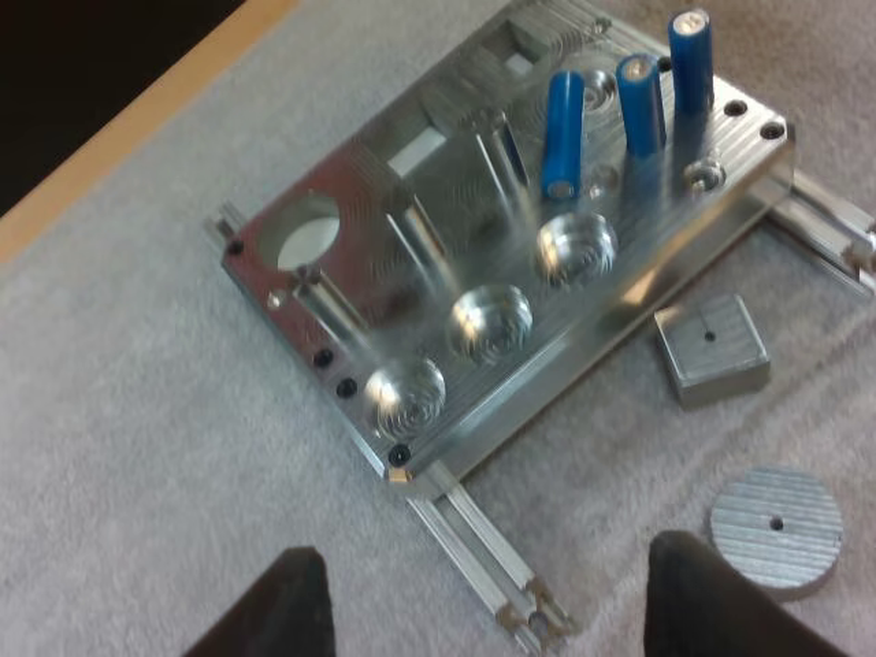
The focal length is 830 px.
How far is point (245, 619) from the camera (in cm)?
8.6
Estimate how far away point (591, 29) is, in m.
0.444
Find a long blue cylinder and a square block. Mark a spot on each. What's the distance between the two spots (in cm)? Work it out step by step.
Long blue cylinder: at (561, 164), depth ≈ 38.9 cm
Square block: at (713, 345), depth ≈ 37.5 cm
Gap across the image ≈ 10.7 cm
Depth gap = 38.9 - 37.5 = 1.4 cm
Straight-line distance = sqrt(gap across the image^2 + depth gap^2) = sqrt(10.7^2 + 1.4^2) = 10.8 cm
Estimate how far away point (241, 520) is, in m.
0.443
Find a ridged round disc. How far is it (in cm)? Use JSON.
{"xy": [776, 520], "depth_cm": 33.5}
